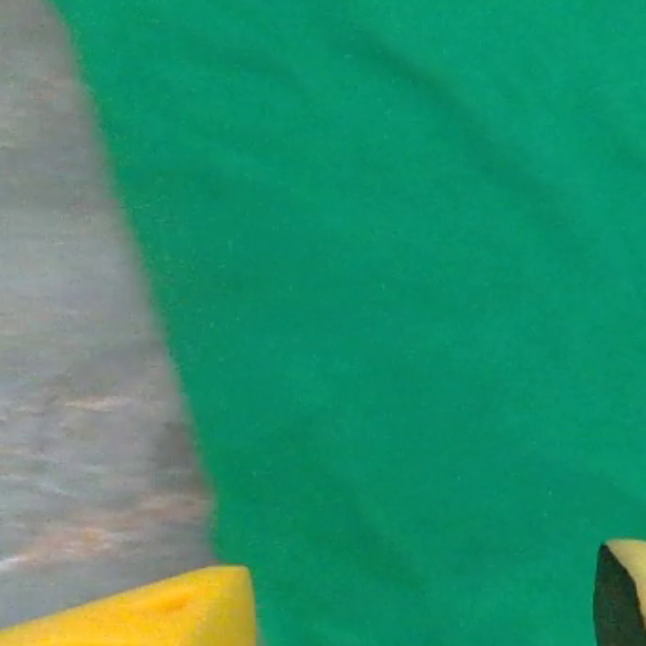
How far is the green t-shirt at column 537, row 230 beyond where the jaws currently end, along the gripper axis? 13 centimeters.
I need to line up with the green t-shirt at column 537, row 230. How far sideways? 3 centimeters right.
